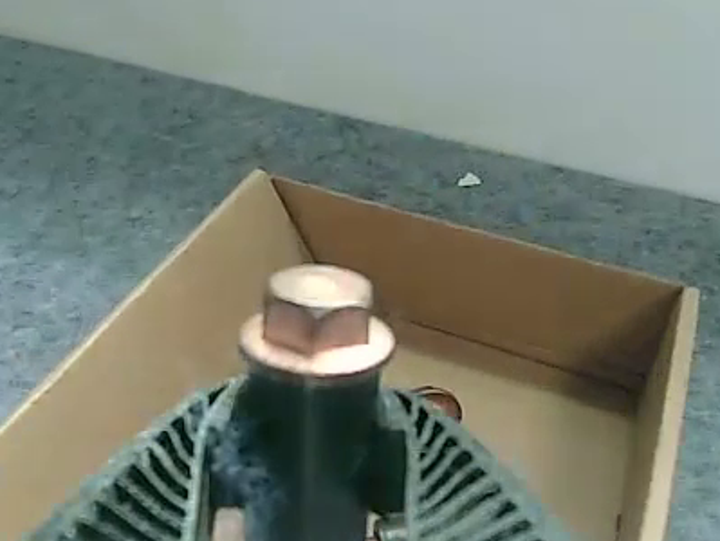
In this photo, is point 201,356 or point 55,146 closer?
point 201,356

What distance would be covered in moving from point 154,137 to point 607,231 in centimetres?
22.3

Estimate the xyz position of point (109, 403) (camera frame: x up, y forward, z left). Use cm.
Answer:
(-3.6, 22.5, 6.9)

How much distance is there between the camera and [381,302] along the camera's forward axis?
11.75 inches

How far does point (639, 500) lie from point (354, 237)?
12.9 cm

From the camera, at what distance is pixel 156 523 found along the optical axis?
9.2cm

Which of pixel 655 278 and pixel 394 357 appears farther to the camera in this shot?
pixel 394 357

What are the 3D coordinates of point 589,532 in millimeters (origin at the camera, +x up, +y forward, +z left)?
(-75, 235, -65)

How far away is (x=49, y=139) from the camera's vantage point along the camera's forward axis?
407 mm

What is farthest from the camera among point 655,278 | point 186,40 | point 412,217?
point 186,40

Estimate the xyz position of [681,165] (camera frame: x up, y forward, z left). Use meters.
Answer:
(0.047, 0.363, -0.143)

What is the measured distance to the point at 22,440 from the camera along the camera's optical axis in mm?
203

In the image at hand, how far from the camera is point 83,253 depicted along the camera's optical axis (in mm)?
336

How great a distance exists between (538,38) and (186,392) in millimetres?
221

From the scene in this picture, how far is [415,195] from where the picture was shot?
0.37 m

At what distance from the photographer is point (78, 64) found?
47.0cm

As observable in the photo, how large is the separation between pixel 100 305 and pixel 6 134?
15.1 centimetres

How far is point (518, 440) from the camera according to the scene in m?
0.26

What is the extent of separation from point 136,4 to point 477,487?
1.346ft

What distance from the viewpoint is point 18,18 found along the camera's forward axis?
0.49 meters

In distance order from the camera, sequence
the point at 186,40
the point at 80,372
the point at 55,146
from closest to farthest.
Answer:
1. the point at 80,372
2. the point at 55,146
3. the point at 186,40

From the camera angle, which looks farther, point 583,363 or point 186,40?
point 186,40
